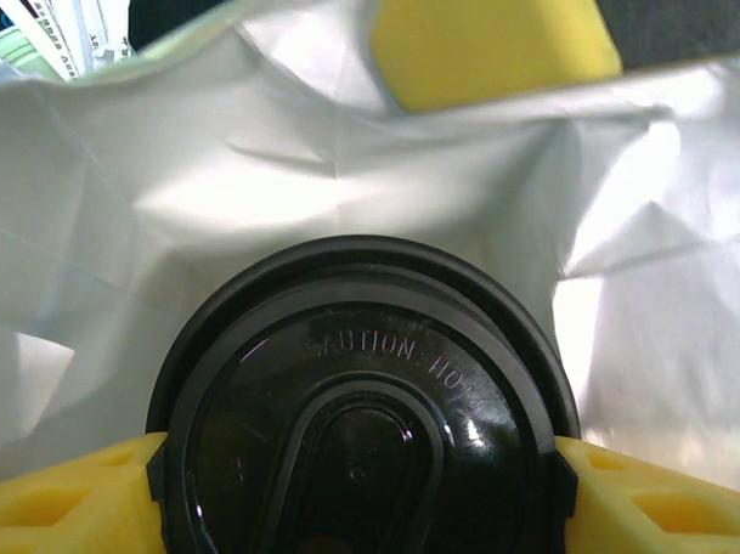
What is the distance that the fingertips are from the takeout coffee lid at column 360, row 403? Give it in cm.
1.7 centimetres.
